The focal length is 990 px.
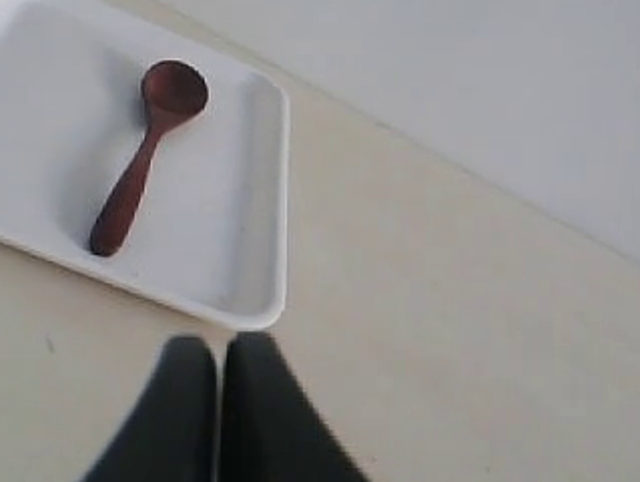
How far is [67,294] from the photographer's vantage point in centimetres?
41.6

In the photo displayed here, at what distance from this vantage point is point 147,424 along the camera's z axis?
0.094m

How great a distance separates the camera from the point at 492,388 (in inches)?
20.19

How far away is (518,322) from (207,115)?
215 mm

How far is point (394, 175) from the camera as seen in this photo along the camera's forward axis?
0.645m

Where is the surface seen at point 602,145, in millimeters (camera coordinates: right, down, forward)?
(186, -64, 674)

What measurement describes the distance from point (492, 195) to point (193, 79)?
0.758 feet

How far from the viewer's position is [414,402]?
0.474 metres

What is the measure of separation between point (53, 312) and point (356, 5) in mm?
342

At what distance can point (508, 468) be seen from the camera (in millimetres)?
470

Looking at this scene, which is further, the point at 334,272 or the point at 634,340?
the point at 634,340

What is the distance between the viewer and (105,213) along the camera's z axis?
0.457 metres

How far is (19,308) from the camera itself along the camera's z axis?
397 millimetres

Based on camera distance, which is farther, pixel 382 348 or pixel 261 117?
pixel 261 117

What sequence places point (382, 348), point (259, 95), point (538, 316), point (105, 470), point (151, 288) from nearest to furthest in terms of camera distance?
point (105, 470)
point (151, 288)
point (382, 348)
point (538, 316)
point (259, 95)

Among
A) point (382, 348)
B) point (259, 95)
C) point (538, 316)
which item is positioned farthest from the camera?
point (259, 95)

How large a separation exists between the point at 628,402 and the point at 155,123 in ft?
0.972

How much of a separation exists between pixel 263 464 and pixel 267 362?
21 mm

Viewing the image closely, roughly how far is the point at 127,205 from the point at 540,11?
1.029 ft

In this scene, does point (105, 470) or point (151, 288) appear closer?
point (105, 470)

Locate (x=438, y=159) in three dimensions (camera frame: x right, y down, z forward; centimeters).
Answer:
(8.2, -5.7, 69.4)

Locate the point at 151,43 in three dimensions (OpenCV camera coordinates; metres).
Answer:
(-0.108, -0.126, 0.619)

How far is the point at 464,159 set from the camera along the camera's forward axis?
27.54 inches
